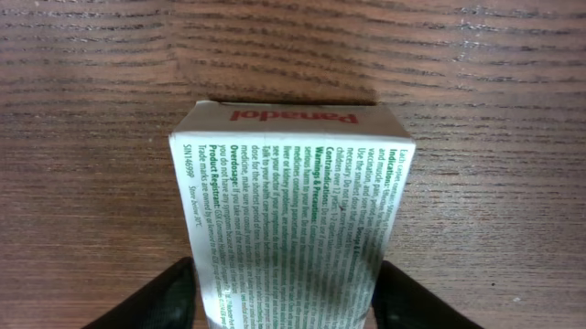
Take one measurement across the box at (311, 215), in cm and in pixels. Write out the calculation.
Physical size ≈ 5.0 cm
Opposite edges: (185, 214), (393, 217)
Size in the image = sqrt((393 - 185)^2 + (217 - 214)^2) = 208 px
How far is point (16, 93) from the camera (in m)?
0.079
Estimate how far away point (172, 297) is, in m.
0.075
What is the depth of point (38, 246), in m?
0.107
